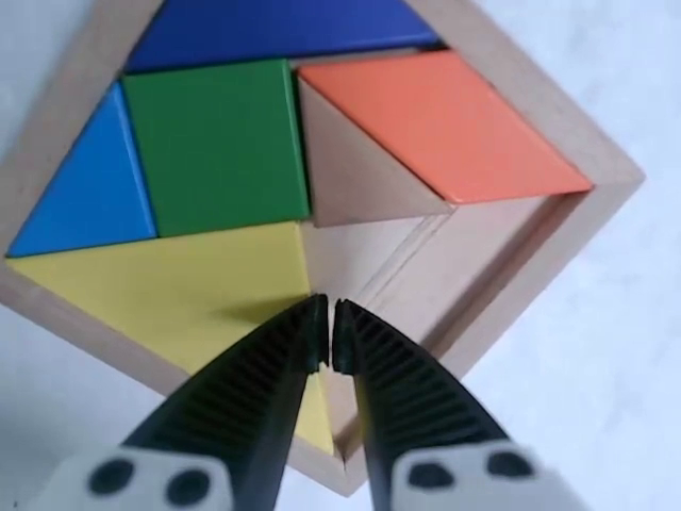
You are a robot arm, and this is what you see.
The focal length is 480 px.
Prompt: Is it the surface at x=269, y=418 or the wooden tray at pixel x=574, y=128 that's closer to the camera?
1) the surface at x=269, y=418
2) the wooden tray at pixel x=574, y=128
Response: 1) the surface at x=269, y=418

Prompt: Is it the surface at x=437, y=378 or the surface at x=548, y=204 that's closer to the camera?
1) the surface at x=437, y=378
2) the surface at x=548, y=204
Response: 1) the surface at x=437, y=378

Prompt: Depth estimate for the surface at x=117, y=61, please.
1) 3.4 cm
2) 18.6 cm
3) 6.0 cm
4) 10.6 cm
Response: 4) 10.6 cm

Prompt: What's the distance to the surface at x=64, y=329 from the camera position?
1) 21.3 cm
2) 12.2 cm
Response: 2) 12.2 cm

Prompt: How far away from the viewer does the surface at x=478, y=49 sit?
1) 1.3 cm
2) 5.5 cm
3) 2.7 cm
4) 11.2 cm
Response: 4) 11.2 cm

Prompt: How far are the surface at x=269, y=418 and the wooden tray at pixel x=574, y=128 from each other?
1) 21.1 cm
2) 99.5 cm
3) 9.7 cm
4) 45.8 cm
Response: 3) 9.7 cm

Prompt: How far off is the surface at x=244, y=127 from whoever took this picture?
1) 10.9 cm
2) 23.5 cm
3) 5.1 cm
Response: 1) 10.9 cm

